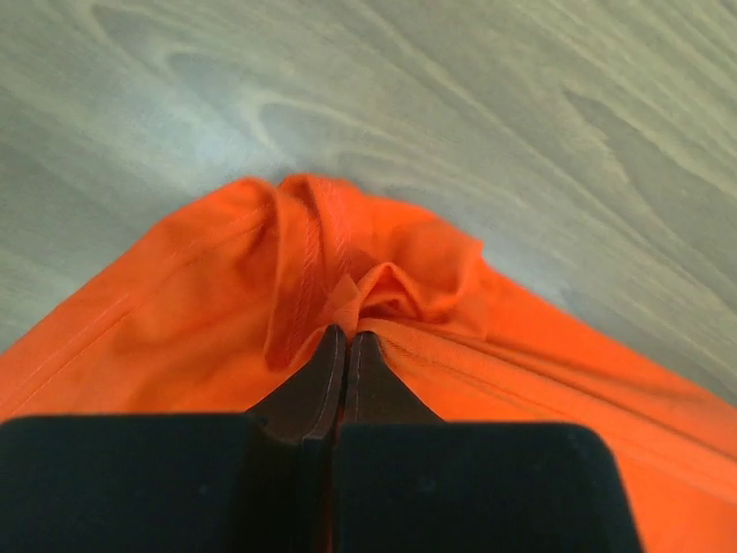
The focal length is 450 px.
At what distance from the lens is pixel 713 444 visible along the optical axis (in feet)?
0.77

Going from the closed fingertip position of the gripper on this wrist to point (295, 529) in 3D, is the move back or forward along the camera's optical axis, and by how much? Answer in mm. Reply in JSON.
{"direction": "back", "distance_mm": 92}

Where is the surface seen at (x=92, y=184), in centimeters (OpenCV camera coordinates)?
(-10.1, -3.5, 16.2)

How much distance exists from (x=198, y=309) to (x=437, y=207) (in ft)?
0.34

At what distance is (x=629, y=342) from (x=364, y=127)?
0.16 m

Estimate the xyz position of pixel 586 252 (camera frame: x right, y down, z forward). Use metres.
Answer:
(0.100, -0.013, 0.208)

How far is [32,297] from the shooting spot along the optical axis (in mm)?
164

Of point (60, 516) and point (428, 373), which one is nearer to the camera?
point (60, 516)

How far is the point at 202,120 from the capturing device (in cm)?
16.6

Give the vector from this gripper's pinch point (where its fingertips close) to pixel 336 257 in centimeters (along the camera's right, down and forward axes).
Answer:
(-0.7, -2.8, 2.4)

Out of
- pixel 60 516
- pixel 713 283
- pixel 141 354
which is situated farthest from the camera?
pixel 713 283

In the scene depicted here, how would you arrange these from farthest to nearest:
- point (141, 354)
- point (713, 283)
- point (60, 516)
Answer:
point (713, 283) → point (141, 354) → point (60, 516)

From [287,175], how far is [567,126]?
0.12m

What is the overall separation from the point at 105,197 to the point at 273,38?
8.5 cm

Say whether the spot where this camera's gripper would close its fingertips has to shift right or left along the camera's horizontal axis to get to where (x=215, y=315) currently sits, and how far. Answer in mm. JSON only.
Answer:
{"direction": "left", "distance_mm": 55}

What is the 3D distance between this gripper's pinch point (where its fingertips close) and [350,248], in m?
0.04

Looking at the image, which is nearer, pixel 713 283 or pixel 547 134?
pixel 547 134

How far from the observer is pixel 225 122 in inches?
6.60

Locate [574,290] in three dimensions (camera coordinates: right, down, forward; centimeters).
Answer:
(9.4, 0.4, 20.9)

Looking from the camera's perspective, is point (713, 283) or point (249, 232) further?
point (713, 283)

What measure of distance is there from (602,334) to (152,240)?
200mm

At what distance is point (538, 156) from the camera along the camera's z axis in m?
0.20

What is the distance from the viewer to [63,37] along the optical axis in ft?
0.50

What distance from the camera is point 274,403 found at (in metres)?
0.09

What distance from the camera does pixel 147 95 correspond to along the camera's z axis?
16.1 centimetres

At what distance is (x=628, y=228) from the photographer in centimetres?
21.0

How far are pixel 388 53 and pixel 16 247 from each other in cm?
15.5
